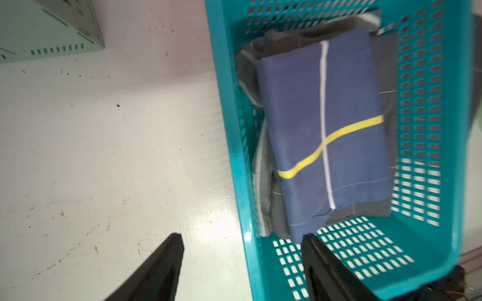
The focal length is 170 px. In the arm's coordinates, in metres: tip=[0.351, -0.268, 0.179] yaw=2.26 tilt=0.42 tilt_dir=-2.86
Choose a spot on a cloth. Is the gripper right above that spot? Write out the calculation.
Cloth: pixel (318, 87)
Where the gripper would land: (222, 174)
Error right in the picture ≈ 0.101 m
Error up in the picture ≈ 0.105 m
Picture right, in the arm's axes = (cos(yaw), sin(yaw)) = (cos(2.26), sin(2.26)) = (-0.636, 0.772)
Picture up, in the arm's axes = (-sin(yaw), cos(yaw)) = (-0.772, -0.636)
Move = error right × picture right + error up × picture up = 0.101 × (-0.636, 0.772) + 0.105 × (-0.772, -0.636) = (-0.145, 0.011) m
Goal = tip + move = (0.351, -0.268) + (-0.145, 0.011) = (0.206, -0.257) m
Distance to move = √((-0.145)² + 0.011²) = 0.145 m
Lined up (within 0.02 m)? 0.145 ≥ 0.02, so no
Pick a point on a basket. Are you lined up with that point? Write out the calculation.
Basket: pixel (399, 251)
Where the gripper would land: (222, 174)
Error right in the picture ≈ 0.232 m
Error up in the picture ≈ -0.091 m
Picture right, in the arm's axes = (cos(yaw), sin(yaw)) = (cos(2.26), sin(2.26)) = (-0.636, 0.772)
Picture up, in the arm's axes = (-sin(yaw), cos(yaw)) = (-0.772, -0.636)
Move = error right × picture right + error up × picture up = 0.232 × (-0.636, 0.772) + (-0.091) × (-0.772, -0.636) = (-0.077, 0.237) m
Goal = tip + move = (0.351, -0.268) + (-0.077, 0.237) = (0.274, -0.031) m
Distance to move = √((-0.077)² + 0.237²) = 0.249 m
Lined up (within 0.02 m)? 0.249 ≥ 0.02, so no
